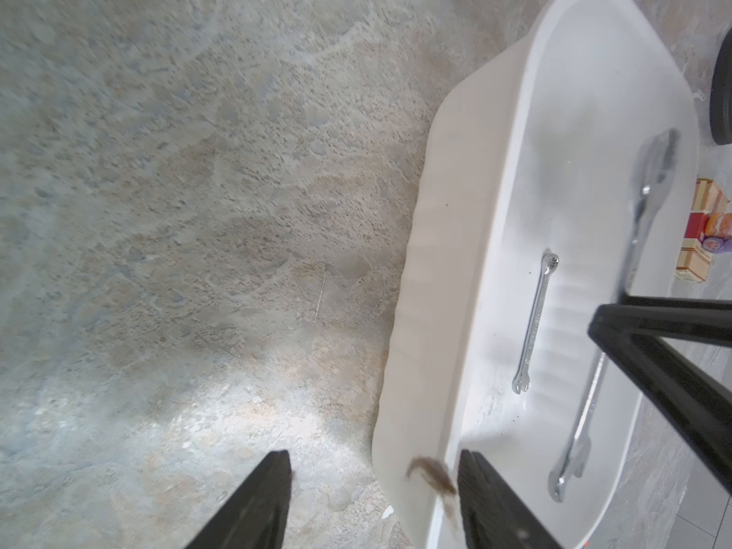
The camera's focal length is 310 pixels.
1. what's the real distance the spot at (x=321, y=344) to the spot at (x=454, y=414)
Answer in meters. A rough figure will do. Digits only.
0.07
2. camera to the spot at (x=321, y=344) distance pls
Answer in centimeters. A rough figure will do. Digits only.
15
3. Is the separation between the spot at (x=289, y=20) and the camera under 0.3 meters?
Yes.
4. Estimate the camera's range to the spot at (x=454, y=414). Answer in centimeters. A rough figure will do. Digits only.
10
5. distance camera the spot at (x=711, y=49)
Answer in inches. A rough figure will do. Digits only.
11
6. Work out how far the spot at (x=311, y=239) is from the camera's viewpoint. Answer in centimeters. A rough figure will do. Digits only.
14
